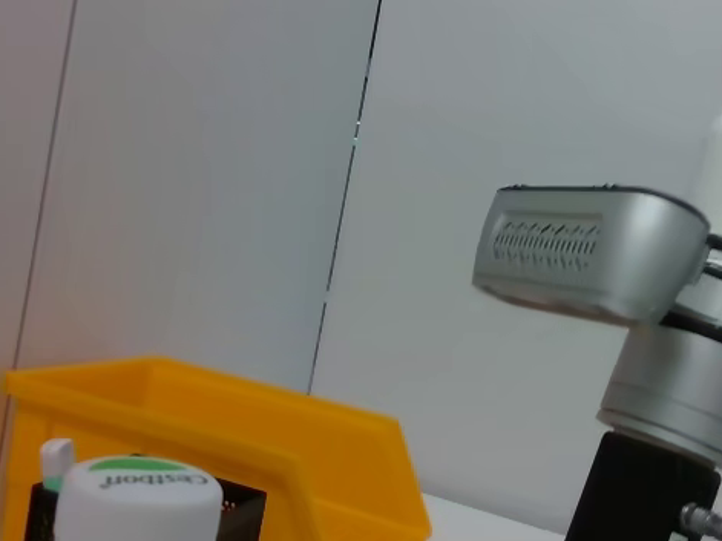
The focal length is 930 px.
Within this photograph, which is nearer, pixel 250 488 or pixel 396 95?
pixel 250 488

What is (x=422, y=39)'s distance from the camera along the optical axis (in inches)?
36.09

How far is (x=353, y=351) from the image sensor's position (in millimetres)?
943

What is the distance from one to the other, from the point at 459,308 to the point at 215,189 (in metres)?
0.284

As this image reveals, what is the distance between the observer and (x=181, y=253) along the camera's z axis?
71.4cm

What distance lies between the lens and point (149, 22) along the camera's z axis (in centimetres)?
62.8

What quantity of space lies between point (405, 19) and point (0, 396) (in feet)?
1.785

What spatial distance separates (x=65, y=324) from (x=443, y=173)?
42.1 centimetres

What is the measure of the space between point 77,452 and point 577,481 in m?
0.497

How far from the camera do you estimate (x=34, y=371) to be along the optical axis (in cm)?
55.3

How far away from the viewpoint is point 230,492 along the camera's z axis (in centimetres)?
43.6

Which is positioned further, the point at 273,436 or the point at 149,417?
the point at 273,436

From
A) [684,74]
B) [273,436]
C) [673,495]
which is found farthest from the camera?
[684,74]

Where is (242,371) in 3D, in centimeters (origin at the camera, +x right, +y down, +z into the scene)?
(-10.5, 9.0, 83.3)

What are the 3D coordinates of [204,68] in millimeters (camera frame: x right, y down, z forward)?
(-115, -149, 694)

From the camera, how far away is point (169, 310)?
0.714 meters

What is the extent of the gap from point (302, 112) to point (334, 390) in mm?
287

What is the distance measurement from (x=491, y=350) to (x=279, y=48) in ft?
1.119

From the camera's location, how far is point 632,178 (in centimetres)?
83.9

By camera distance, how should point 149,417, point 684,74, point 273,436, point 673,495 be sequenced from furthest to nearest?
point 684,74 → point 273,436 → point 149,417 → point 673,495

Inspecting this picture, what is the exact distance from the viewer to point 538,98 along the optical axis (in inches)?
34.33

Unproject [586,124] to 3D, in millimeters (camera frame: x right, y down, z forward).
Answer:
(207, -134, 855)

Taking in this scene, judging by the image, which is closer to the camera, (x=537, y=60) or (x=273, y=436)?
(x=273, y=436)
